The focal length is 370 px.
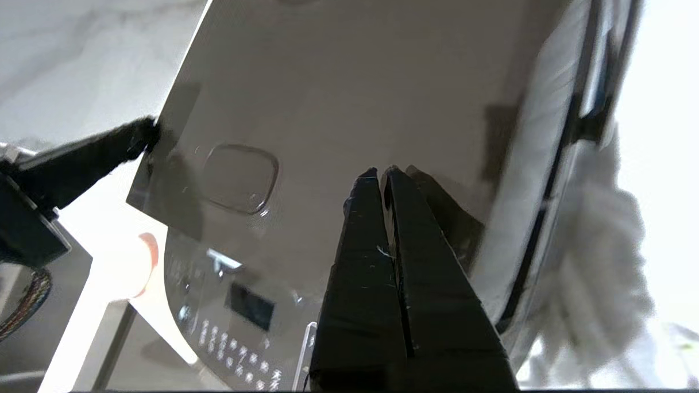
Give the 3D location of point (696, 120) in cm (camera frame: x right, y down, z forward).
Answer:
(26.5, -5.8, 27.4)

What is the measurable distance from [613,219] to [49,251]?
396mm

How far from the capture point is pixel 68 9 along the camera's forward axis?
585 mm

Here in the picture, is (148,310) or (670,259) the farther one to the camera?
(148,310)

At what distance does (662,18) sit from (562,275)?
0.746 ft

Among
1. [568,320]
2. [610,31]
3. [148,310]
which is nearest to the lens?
[610,31]

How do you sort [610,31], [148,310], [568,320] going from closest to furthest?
[610,31]
[568,320]
[148,310]

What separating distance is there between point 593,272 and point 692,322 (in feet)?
0.215

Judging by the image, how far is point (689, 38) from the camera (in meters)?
0.286

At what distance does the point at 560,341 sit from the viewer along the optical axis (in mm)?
286

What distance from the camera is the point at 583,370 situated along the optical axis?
27.4 centimetres

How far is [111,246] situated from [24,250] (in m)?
0.534

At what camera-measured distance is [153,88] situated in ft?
2.317

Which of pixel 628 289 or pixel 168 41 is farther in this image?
pixel 168 41

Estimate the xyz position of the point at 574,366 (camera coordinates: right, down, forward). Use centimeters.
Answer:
(17.3, 13.0, 27.7)

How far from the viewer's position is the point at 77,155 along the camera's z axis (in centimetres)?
22.4

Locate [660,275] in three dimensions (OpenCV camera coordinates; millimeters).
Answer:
(230, 58, 265)

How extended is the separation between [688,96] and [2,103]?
0.820 metres

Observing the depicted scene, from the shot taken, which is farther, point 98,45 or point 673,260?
point 98,45

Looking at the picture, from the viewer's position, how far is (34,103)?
0.580 metres

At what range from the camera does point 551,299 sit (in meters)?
0.294

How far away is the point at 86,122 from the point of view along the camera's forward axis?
63.8cm

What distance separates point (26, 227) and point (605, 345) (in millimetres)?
392
